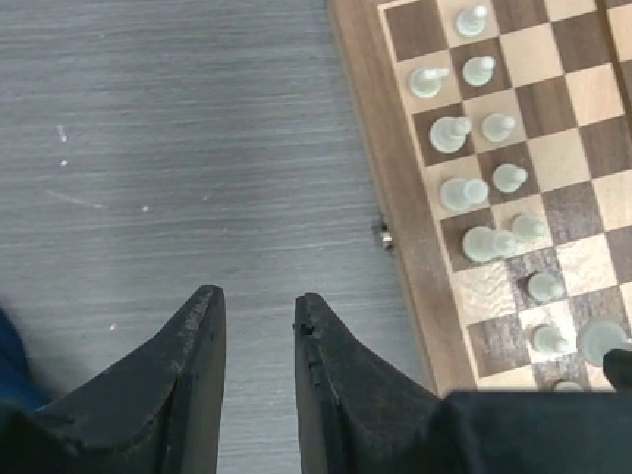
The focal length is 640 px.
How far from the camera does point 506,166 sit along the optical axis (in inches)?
14.19

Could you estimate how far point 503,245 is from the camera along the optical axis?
36.2 centimetres

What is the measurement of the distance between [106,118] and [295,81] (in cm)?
11.6

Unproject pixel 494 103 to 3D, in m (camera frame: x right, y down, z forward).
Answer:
(0.100, -0.075, 0.364)

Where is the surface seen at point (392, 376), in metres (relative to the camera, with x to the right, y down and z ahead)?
(0.011, 0.020, 0.095)

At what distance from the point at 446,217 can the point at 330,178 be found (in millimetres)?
72

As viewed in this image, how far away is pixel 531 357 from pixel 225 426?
181mm

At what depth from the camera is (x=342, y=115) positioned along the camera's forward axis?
383 mm

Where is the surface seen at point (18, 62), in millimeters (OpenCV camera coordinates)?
(-179, -105, 366)

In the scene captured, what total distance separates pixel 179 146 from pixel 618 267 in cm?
26.2

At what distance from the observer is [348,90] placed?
0.382 m

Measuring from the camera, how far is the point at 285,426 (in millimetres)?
380

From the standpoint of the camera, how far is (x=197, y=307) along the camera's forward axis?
129 mm

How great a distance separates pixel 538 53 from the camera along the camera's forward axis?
366 millimetres

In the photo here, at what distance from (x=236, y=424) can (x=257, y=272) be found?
92 millimetres

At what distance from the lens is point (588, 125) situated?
1.210ft

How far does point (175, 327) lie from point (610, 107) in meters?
0.331

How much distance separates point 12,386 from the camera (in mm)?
327
